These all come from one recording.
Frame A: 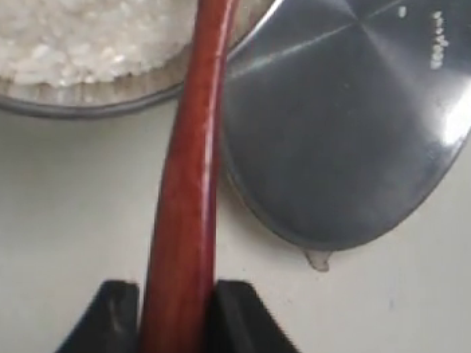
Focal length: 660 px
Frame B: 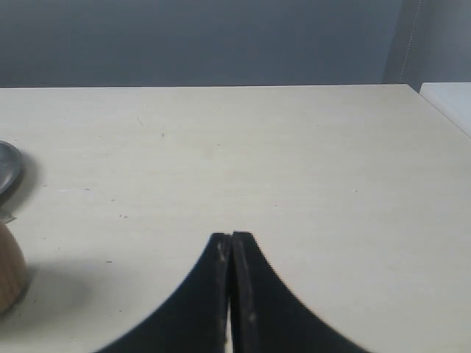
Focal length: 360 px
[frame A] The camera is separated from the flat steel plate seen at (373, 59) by 0.30 meters.
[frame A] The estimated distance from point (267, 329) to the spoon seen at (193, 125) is 0.04 meters.
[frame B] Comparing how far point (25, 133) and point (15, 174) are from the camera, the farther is point (25, 133).
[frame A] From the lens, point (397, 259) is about 0.38 meters away.
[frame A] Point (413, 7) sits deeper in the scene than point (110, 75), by 0.16 meters.
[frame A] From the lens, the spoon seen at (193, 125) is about 0.11 meters away.
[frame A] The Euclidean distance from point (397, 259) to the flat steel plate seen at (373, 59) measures 0.13 meters.
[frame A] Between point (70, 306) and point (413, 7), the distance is 0.20 meters.
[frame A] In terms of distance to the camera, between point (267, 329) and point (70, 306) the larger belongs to point (70, 306).
